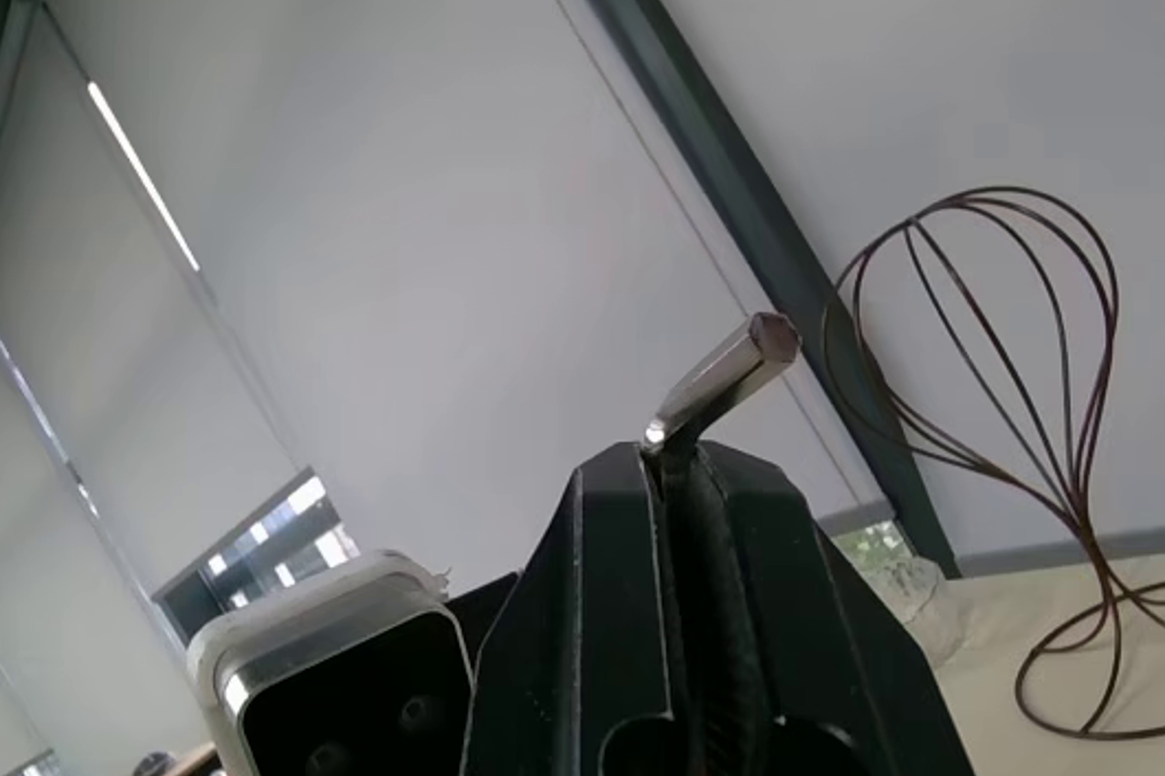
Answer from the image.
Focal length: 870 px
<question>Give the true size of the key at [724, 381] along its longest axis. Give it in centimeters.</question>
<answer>1.9 cm</answer>
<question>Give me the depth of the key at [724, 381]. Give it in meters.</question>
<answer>0.087 m</answer>
